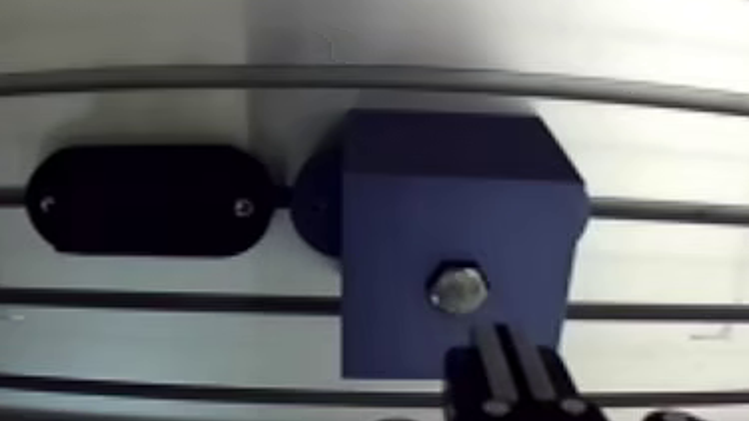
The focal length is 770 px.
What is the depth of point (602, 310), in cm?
33.4
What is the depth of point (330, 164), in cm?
28.9
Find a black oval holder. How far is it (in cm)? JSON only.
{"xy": [148, 200], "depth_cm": 29.1}
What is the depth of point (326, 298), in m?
0.335
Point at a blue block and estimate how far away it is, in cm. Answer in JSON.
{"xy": [410, 228], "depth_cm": 23.5}
